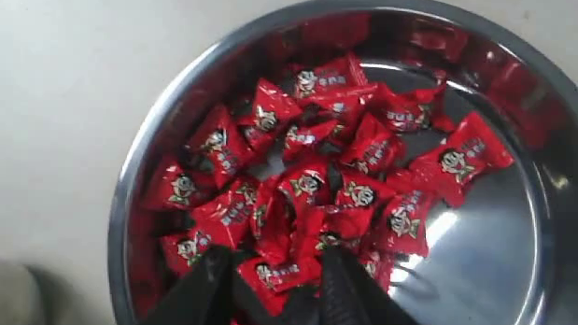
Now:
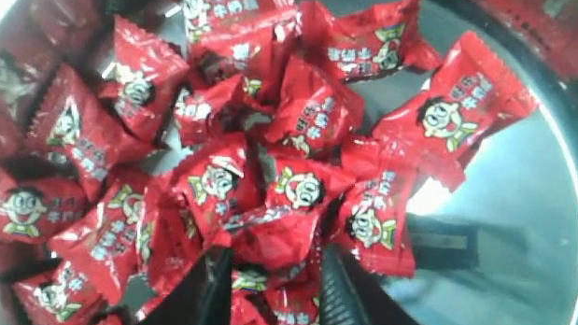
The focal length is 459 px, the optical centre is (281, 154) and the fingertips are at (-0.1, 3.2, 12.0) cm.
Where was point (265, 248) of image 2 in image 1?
[338, 226]
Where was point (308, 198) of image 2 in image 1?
[365, 200]
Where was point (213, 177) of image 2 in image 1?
[305, 181]
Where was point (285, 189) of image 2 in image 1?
[351, 193]
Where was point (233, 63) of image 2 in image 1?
[332, 113]
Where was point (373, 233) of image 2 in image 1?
[405, 227]
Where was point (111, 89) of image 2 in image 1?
[246, 120]
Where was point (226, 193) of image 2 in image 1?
[313, 192]
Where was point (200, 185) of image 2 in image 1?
[297, 185]
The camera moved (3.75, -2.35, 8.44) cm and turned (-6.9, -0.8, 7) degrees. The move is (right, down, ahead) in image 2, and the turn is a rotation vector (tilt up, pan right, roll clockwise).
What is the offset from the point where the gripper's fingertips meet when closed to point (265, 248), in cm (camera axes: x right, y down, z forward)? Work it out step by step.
In image 1: (338, 226)
Lens distortion: small
Corrected for the turn = (338, 226) rotated by (6.9, 0.8, -7) degrees = (349, 163)
Disparity in y = 163 - 248 = -85 px
Pixels from centre = 163 - 154 = 9 px
Depth = (focal length * move down - pixels from centre * move ahead) / disparity = (459 * (-2.35) - 9 * 8.44) / (-85) = (-1078.65 - 75.96) / (-85) = -1154.61 / (-85) = 13.6 cm
Right of the camera = (x - centre x) * depth / focal length = (265 - 281) * 13.6 / 459 = -0.5 cm
Down from the camera = (y - centre y) * depth / focal length = (248 - 154) * 13.6 / 459 = 2.8 cm
Offset = (right, down, depth) - fingertips = (-0.5, 2.8, 13.6) - (-0.1, 3.2, 12.0) = (-0.4, -0.4, 1.6) cm
Would the fingertips close on that exact spot? no
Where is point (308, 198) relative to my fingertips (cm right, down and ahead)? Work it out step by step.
In image 1: (365, 200)
Lens distortion: small
Corrected for the turn = (365, 200) rotated by (6.9, 0.8, -7) degrees = (373, 134)
Disparity in x = 373 - 308 = 65 px
Pixels from centre = 373 - 281 = 92 px
Depth = (focal length * move right - pixels from centre * move ahead) / disparity = (459 * 3.75 - 92 * 8.44) / 65 = (1721.25 - 776.48) / 65 = 944.77 / 65 = 14.5 cm
Right of the camera = (x - centre x) * depth / focal length = (308 - 281) * 14.5 / 459 = 0.9 cm
Down from the camera = (y - centre y) * depth / focal length = (198 - 154) * 14.5 / 459 = 1.4 cm
Offset = (right, down, depth) - fingertips = (0.9, 1.4, 14.5) - (-0.1, 3.2, 12.0) = (1.0, -1.8, 2.5) cm
Would the fingertips close on that exact spot? no
